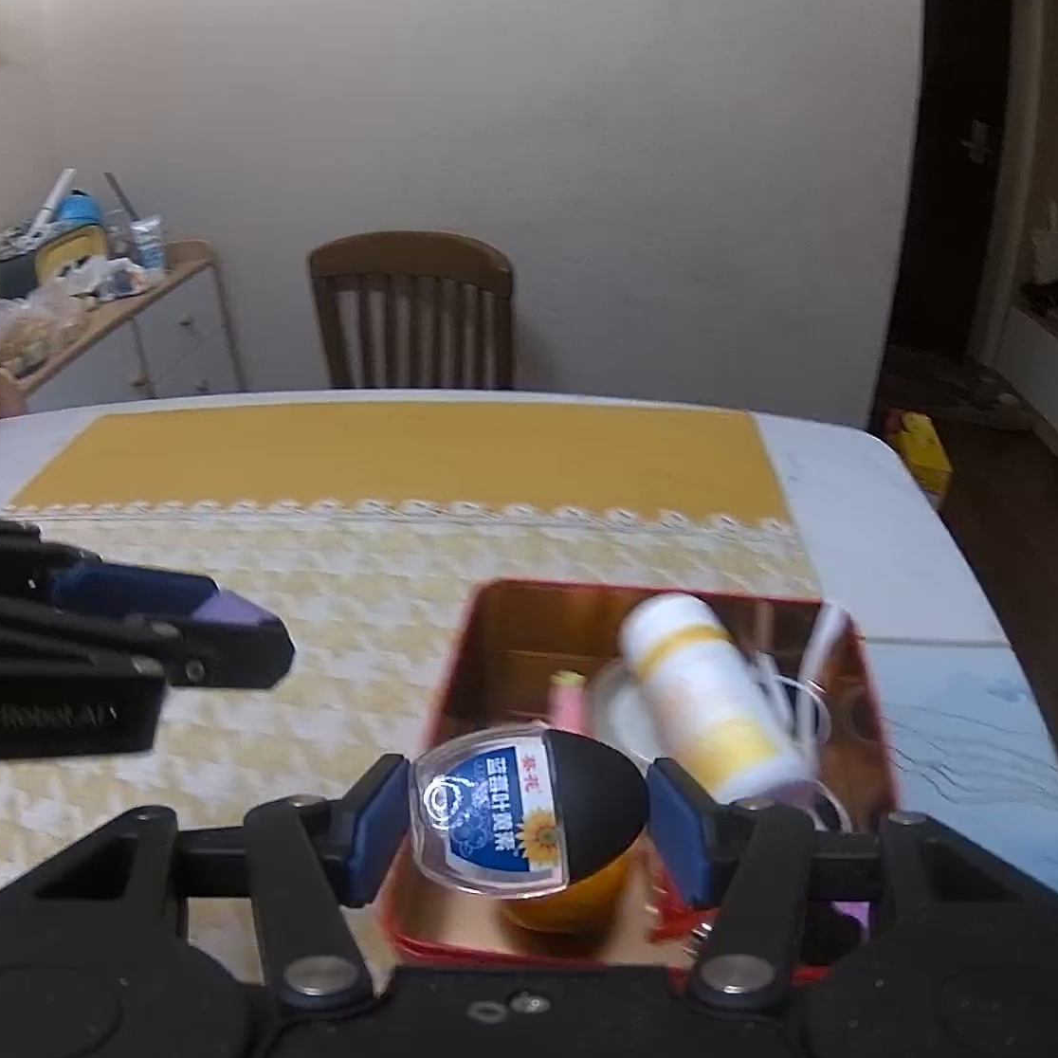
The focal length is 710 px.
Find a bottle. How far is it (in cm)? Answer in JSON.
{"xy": [713, 715], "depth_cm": 25.1}
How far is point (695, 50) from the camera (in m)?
0.864
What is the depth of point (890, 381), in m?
2.321
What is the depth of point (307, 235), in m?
1.132
